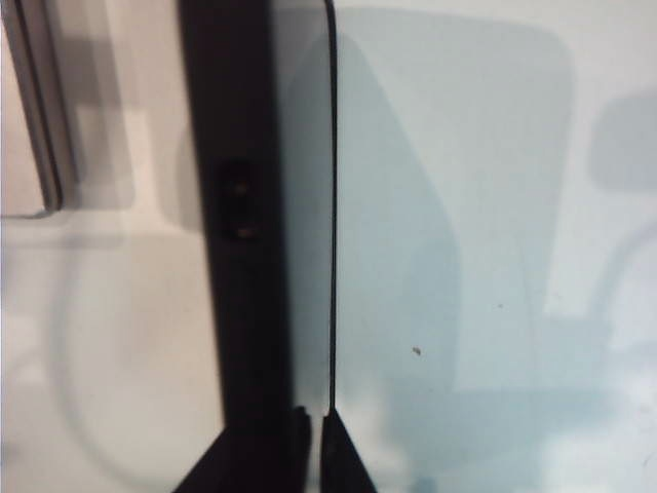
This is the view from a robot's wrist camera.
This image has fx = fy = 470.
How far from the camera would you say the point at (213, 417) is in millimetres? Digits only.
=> 167
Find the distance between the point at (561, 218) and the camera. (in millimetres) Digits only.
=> 131
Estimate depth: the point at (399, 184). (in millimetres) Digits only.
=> 133
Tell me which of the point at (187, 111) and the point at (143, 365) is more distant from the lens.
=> point at (143, 365)
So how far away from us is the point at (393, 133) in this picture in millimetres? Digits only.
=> 129
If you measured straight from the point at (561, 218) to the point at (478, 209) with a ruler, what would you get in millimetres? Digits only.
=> 23
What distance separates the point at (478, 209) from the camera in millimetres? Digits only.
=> 133
